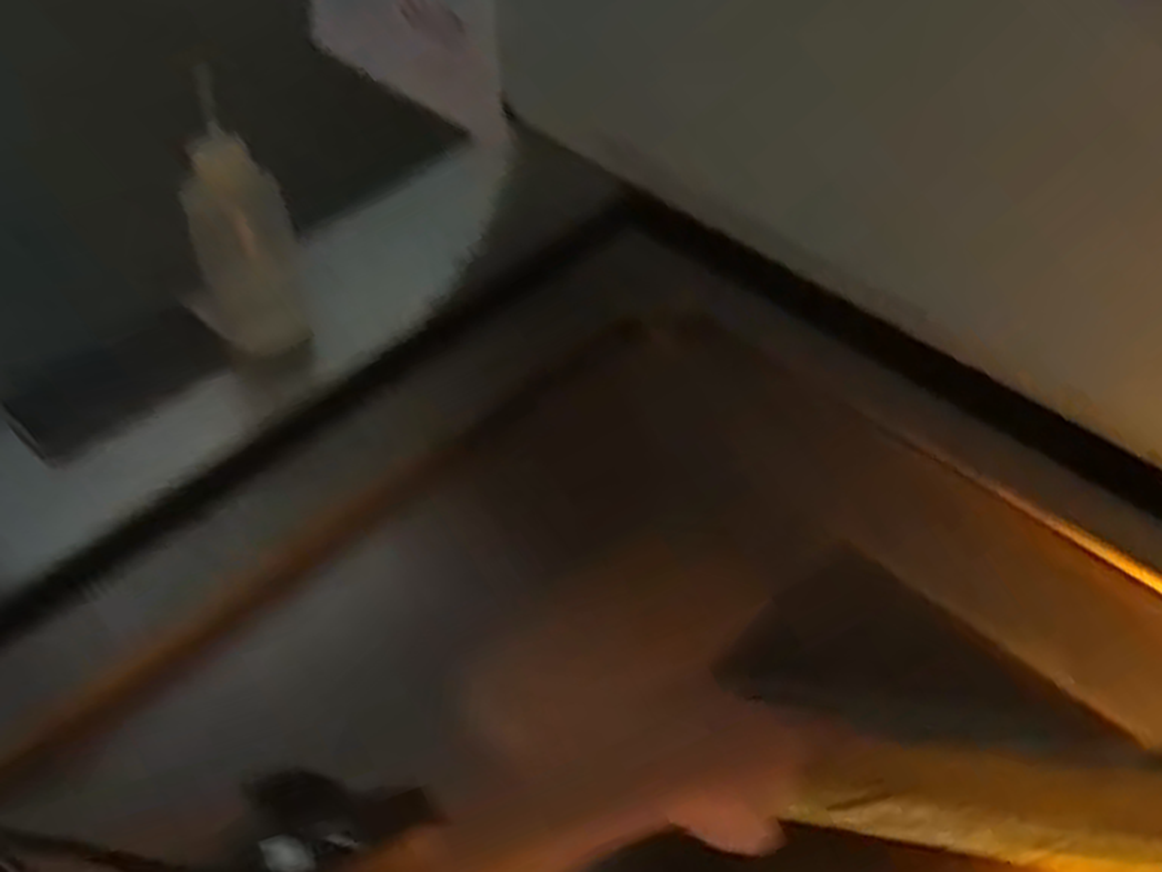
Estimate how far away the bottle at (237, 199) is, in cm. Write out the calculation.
Edge pixels: (202, 65), (258, 370)
True size ≈ 23.6 cm
Apparent size = √((258 - 202)² + (370 - 65)²) = 310 px
Focal length ≈ 1180 px
Depth = focal length · true size / apparent size = 1180 · 23.6 / 310 = 89.8 cm
